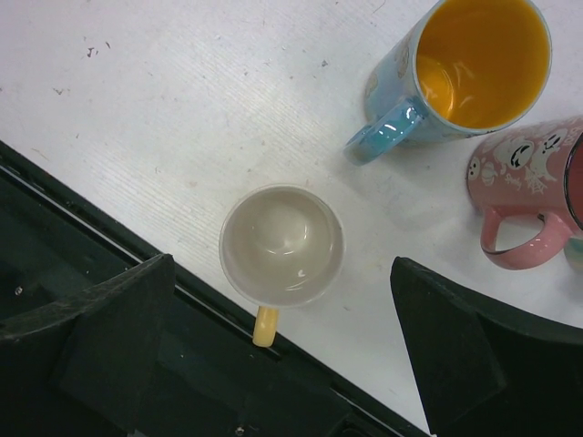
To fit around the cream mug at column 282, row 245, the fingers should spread 80 mm.
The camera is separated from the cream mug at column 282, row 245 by 327 mm.
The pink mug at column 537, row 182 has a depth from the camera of 234 mm.
